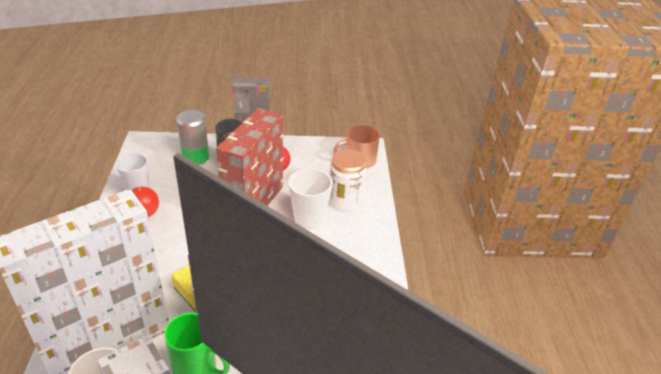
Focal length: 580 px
far object the box at x=85, y=280 vs the cup at x=134, y=176:
cup
the point at x=616, y=4 depth value (meters):
1.97
depth at the mug at x=362, y=136 (meters):
1.46
line length the mug at x=362, y=136 to the point at x=195, y=343 (meters):
0.69
depth difference (the point at x=54, y=178 farther than the point at x=195, y=343) (meters):
1.53
the point at x=409, y=197 distance to camera (meters):
2.53
